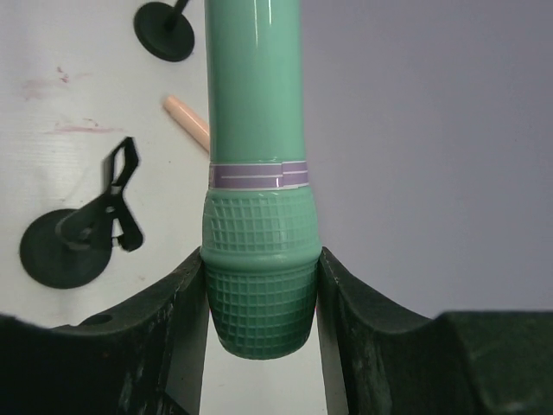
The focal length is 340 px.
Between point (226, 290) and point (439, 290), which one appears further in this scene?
point (439, 290)

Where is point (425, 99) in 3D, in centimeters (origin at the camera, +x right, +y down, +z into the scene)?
(22.4, -16.7, 51.6)

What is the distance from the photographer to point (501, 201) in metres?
0.45

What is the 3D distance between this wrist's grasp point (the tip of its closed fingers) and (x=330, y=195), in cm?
55.9

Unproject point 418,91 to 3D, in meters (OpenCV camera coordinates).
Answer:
(0.217, -0.183, 0.523)

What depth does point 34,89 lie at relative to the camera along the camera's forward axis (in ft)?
1.58

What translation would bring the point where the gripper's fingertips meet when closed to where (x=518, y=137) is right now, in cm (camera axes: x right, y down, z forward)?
(30.8, -11.1, 27.5)

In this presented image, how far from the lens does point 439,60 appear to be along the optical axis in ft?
1.62

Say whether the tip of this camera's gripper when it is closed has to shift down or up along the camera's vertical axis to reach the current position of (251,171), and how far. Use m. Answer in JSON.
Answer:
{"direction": "up", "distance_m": 0.032}

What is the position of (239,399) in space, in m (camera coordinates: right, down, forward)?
(-0.067, 0.323, 0.573)

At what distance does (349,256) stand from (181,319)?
603 millimetres

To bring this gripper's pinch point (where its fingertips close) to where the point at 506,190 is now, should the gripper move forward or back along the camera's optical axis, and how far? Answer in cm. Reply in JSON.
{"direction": "forward", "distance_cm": 29.1}

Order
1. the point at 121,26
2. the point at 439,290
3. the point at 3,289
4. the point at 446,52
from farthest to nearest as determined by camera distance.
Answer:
1. the point at 121,26
2. the point at 439,290
3. the point at 446,52
4. the point at 3,289

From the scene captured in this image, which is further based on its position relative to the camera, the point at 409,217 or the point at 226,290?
the point at 409,217

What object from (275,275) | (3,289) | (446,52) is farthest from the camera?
(446,52)

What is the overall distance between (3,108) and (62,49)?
0.13 metres

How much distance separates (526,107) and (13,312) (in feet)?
2.26

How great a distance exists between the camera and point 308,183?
4.83 inches

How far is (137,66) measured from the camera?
22.81 inches

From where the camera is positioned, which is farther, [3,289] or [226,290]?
[3,289]

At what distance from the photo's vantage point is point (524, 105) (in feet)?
1.36

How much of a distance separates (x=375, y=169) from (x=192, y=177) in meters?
0.33

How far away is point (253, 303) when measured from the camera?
4.43 inches

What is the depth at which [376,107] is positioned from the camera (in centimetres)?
58.6

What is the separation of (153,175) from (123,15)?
0.29 m

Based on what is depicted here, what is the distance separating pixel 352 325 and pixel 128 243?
7.83 inches

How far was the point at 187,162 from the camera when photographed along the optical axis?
60.0 centimetres
